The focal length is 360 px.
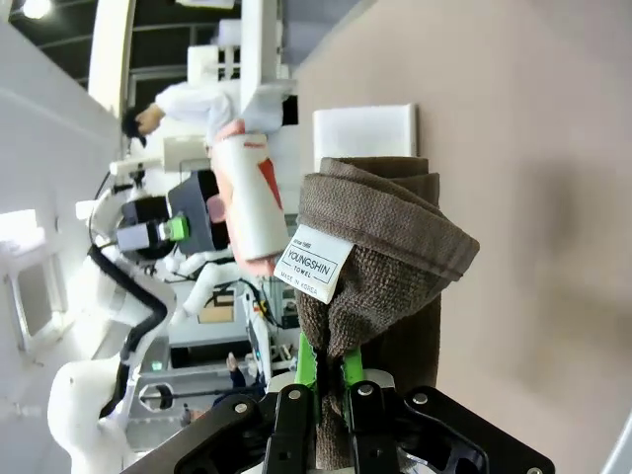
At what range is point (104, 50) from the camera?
3.651 metres

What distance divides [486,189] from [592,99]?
12.3 cm

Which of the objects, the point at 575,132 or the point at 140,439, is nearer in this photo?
the point at 575,132

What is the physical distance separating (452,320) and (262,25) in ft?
4.932

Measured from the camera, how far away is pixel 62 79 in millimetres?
2703

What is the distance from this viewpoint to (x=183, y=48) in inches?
168.35

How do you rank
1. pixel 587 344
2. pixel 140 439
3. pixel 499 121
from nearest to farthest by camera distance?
1. pixel 587 344
2. pixel 499 121
3. pixel 140 439

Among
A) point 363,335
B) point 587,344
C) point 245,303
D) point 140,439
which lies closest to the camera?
point 363,335

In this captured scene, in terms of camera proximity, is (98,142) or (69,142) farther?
(98,142)

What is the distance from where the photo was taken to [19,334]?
185.7cm

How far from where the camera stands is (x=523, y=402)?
235 millimetres

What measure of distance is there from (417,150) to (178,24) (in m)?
5.183

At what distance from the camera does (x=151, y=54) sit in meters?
4.156

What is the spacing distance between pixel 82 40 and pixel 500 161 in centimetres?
523.8

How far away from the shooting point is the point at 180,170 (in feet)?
14.665

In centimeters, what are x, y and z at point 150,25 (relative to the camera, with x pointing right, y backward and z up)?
(-229.2, -397.4, 303.3)

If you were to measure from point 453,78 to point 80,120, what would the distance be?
4.286 meters

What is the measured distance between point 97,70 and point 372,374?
5.131 m

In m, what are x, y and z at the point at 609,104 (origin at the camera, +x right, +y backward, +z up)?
(0.175, -0.151, 0.083)

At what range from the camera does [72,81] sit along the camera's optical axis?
9.719ft

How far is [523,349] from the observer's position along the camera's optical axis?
238mm

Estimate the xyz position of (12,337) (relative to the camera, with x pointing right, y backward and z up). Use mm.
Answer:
(-2060, -1753, -632)

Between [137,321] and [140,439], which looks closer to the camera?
[137,321]
